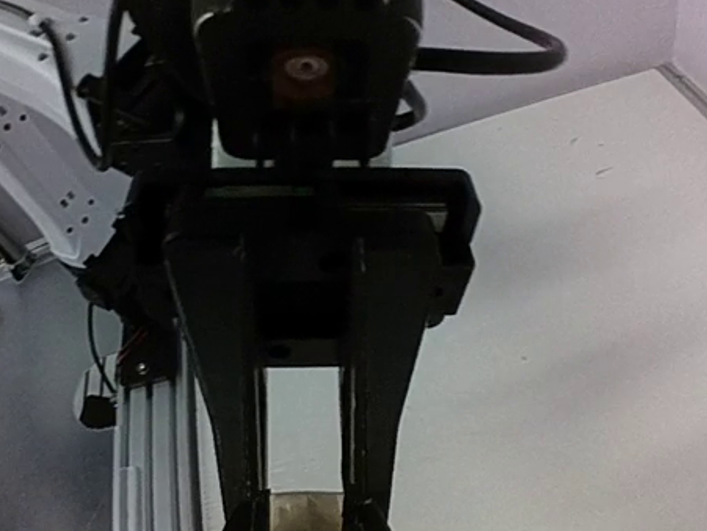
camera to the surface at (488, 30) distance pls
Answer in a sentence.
The surface at (488, 30) has a depth from the camera of 0.612 m.
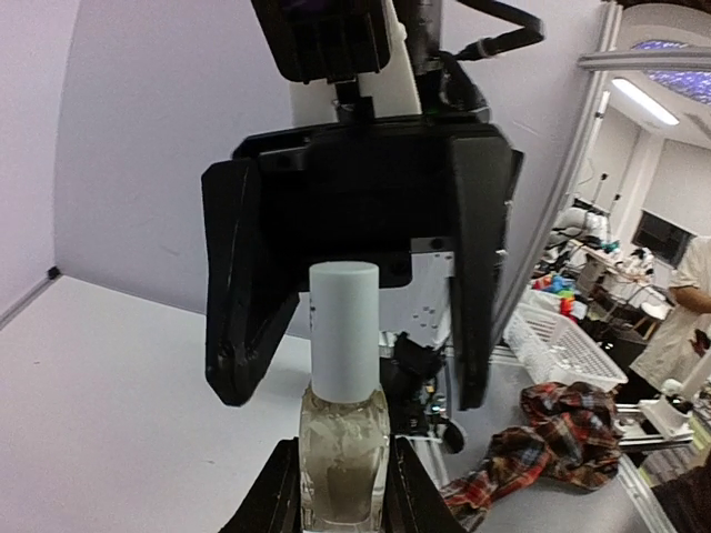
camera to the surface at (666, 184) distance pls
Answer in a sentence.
The surface at (666, 184) has a depth from the camera of 3.587 m.
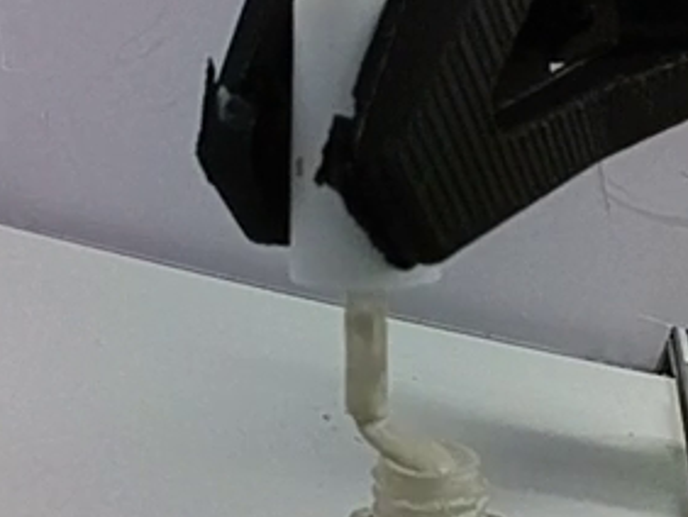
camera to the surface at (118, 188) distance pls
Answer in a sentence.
The surface at (118, 188) has a depth from the camera of 0.820 m.
